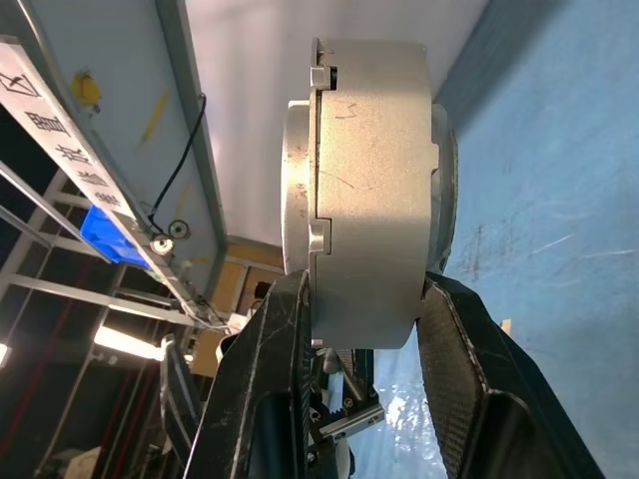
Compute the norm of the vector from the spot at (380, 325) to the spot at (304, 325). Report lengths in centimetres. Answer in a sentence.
The estimated distance from the spot at (304, 325) to the spot at (380, 325) is 2.9 cm.
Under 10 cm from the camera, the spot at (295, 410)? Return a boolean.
true
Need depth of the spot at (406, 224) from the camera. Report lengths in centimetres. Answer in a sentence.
The estimated depth of the spot at (406, 224) from the camera is 8.6 cm.
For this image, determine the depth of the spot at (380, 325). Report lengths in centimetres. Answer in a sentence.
Along the camera's viewing axis, the spot at (380, 325) is 9.7 cm out.
